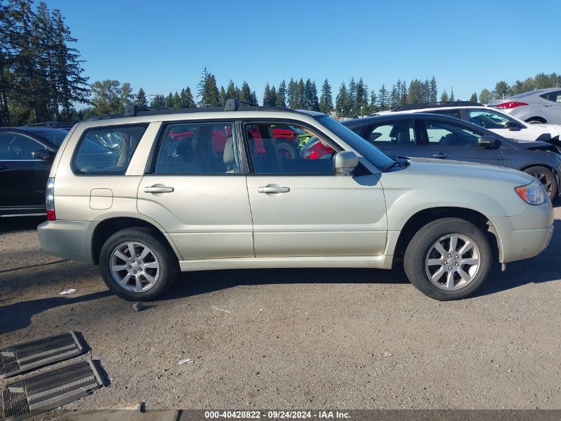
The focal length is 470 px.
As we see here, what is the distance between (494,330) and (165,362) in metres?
2.59

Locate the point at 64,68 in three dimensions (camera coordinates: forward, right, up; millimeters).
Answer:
(47045, -21433, 14026)

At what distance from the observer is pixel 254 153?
4.58m

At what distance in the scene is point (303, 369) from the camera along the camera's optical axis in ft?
11.0

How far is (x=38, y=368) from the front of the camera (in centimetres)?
355

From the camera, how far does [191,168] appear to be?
462cm

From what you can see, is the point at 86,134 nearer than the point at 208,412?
No

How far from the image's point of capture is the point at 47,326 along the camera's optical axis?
4.29 metres

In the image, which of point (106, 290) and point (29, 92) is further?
point (29, 92)

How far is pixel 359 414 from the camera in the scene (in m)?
2.84

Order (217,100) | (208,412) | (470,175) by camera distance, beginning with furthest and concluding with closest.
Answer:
1. (217,100)
2. (470,175)
3. (208,412)

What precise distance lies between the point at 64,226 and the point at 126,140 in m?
1.05

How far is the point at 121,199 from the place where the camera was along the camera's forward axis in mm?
4567

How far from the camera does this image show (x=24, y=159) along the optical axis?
25.8 ft

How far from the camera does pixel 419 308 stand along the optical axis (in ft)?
14.1

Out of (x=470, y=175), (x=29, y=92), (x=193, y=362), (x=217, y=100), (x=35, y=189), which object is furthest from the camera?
(x=29, y=92)

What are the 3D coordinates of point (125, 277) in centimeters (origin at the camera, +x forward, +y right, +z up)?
(468, -153, -65)

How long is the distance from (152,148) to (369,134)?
4199mm

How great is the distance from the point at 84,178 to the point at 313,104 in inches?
1142

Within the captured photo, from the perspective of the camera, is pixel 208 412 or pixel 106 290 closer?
pixel 208 412

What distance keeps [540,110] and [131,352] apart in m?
14.3

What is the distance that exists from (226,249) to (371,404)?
211 centimetres

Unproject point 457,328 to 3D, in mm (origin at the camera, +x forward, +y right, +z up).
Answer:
(3870, 1444, -965)
